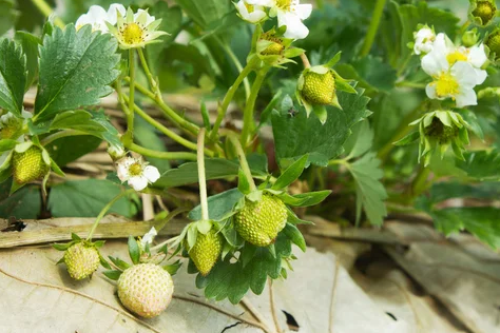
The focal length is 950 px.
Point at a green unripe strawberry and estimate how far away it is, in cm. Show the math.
Location: (146, 290)
Opposite edges: (117, 282), (171, 296)
Span in the image = √((171 − 117)² + (296 − 282)²) = 56 px
Physical span ≈ 2.2 cm
Distance = focal length × physical span / span in the image = 950 × 2.2 / 56 = 37.3 cm
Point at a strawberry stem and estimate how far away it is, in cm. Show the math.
Location: (202, 171)
Opposite edges: (200, 129), (205, 219)
Span in the image = √((205 − 200)² + (219 − 129)²) = 90 px
Physical span ≈ 3.7 cm
Distance = focal length × physical span / span in the image = 950 × 3.7 / 90 = 39.1 cm
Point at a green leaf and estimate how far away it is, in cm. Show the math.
Location: (211, 171)
Opposite edges: (153, 183), (265, 163)
Span in the image = √((265 − 153)² + (183 − 163)²) = 114 px
Physical span ≈ 4.7 cm
Distance = focal length × physical span / span in the image = 950 × 4.7 / 114 = 39.2 cm
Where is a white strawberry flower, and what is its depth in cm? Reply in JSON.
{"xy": [281, 7], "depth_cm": 37.4}
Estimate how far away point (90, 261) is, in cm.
37.6
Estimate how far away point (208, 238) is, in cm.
36.3
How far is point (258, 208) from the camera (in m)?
0.36
